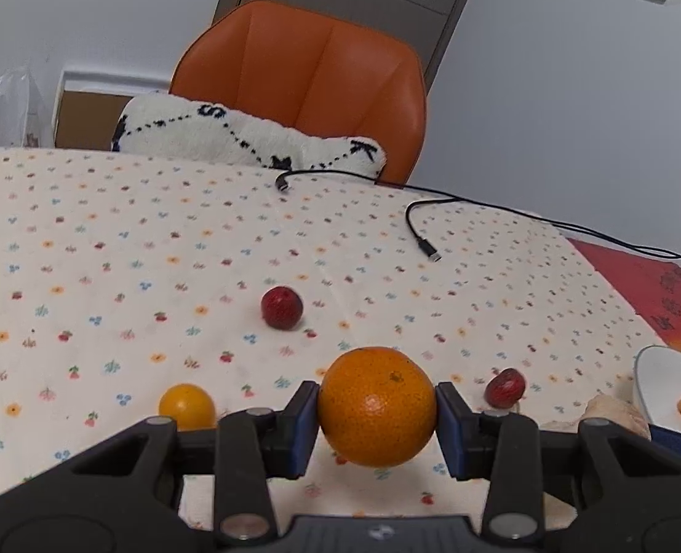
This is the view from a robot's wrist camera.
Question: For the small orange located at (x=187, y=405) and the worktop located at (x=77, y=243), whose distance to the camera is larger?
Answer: The worktop

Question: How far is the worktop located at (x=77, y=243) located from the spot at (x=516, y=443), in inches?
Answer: 11.3in

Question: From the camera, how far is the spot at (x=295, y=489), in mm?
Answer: 184mm

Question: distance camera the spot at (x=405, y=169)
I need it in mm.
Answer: 798mm

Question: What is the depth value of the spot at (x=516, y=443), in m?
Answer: 0.085m

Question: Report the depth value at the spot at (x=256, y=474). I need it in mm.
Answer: 77mm

